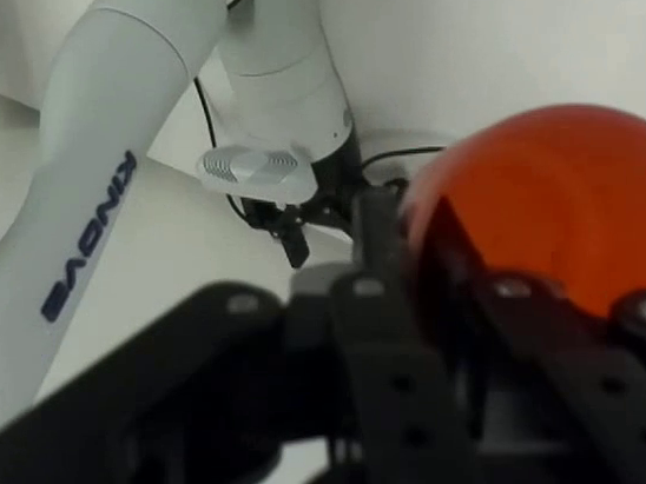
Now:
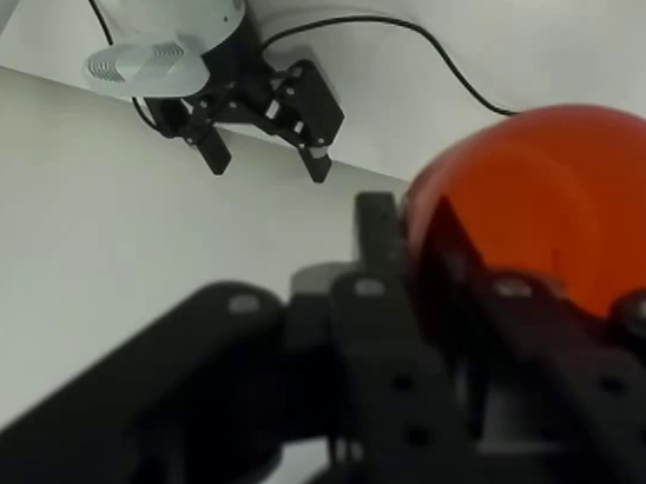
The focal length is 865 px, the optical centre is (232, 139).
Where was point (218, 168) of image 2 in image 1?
[297, 262]
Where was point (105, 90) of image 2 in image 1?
[215, 185]
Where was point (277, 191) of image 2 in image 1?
hidden
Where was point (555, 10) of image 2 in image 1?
out of view
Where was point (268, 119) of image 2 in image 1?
[359, 230]
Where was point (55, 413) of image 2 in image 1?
on the gripper
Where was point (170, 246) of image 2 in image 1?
hidden
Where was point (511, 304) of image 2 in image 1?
on the gripper
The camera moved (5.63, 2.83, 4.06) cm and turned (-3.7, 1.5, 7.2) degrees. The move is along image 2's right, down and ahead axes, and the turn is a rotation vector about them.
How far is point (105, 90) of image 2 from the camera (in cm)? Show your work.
Same point in image 1: (215, 185)
Lens distortion: small
With the camera's turn undone = (215, 185) rotated by (3.7, -1.5, -7.2) degrees = (195, 132)
Parallax in x = 195 − 105 = 90 px
Pixels from centre = 195 − 232 = -37 px
Depth = (focal length × move right − pixels from centre × move ahead) / parallax = (865 × 5.63 − (-37) × 4.06) / 90 = (4869.95 − (-150.22)) / 90 = 5020.17 / 90 = 55.8 cm
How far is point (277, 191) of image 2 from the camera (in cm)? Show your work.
Same point in image 1: hidden, so can't triangulate
Estimated depth ≈ 67.2 cm
